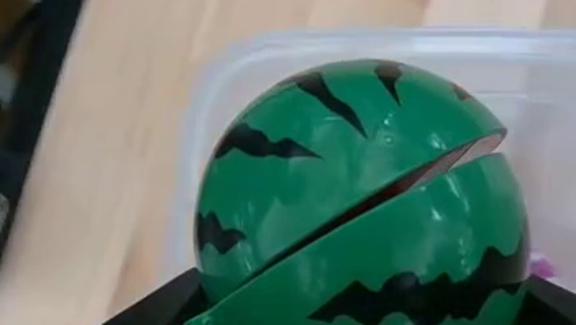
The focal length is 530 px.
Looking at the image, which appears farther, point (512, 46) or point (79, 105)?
point (79, 105)

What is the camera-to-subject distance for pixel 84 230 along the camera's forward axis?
0.788 ft

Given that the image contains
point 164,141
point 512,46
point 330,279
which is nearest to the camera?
point 330,279

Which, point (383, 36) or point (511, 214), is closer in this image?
point (511, 214)

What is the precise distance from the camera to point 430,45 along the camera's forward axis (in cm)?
13.1

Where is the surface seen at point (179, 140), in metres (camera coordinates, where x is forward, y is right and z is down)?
(0.235, -0.047, -0.009)

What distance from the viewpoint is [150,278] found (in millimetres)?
229

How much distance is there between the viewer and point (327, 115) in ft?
0.270

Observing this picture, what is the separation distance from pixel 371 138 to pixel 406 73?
0.016m

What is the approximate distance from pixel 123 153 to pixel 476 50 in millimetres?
165

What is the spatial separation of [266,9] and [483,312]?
7.33 inches

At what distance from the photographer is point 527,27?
0.208 metres

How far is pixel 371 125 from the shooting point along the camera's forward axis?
0.262 ft

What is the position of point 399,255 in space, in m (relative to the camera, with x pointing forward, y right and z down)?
(0.075, 0.016, 0.013)

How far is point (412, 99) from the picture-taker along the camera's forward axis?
83mm

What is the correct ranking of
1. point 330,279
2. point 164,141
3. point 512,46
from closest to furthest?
point 330,279 < point 512,46 < point 164,141

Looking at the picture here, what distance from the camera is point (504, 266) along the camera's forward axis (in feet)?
0.261

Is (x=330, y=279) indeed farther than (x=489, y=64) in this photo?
No

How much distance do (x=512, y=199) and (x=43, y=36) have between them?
241mm

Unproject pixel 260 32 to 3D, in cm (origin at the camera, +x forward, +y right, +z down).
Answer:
(23.5, -1.2, -5.6)

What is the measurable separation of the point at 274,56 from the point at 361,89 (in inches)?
2.34

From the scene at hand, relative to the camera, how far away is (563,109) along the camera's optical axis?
0.655ft

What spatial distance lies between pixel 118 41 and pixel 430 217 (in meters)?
0.210
